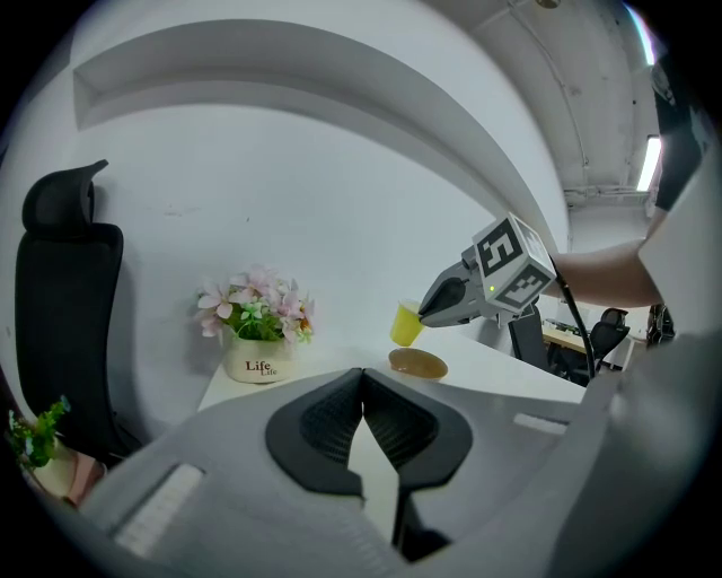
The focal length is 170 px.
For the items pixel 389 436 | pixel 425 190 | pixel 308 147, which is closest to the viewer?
pixel 389 436

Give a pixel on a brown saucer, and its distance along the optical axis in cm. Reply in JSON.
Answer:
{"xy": [417, 364], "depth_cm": 31.5}

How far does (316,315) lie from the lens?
396mm

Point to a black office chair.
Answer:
(56, 305)

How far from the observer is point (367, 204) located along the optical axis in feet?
1.326

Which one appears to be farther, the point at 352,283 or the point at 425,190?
the point at 425,190

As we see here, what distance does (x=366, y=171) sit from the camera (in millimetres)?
387

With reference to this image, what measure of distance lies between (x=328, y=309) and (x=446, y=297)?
0.866 ft

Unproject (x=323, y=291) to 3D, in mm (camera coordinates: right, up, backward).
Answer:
(-89, -12, -395)

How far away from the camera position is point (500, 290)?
5.49 inches

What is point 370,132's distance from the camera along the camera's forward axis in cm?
37.1

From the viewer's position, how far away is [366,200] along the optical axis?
40.1 centimetres

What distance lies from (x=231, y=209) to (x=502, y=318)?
0.500 m

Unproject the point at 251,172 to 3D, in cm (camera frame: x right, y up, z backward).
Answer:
(-23.3, 24.3, -28.3)

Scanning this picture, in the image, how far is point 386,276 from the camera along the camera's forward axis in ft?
1.507

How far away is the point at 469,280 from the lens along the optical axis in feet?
0.684

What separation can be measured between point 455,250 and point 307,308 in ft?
1.815

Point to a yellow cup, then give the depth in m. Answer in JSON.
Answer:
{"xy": [406, 324], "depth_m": 0.287}

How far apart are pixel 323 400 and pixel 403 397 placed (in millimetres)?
37

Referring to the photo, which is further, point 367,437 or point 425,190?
point 425,190
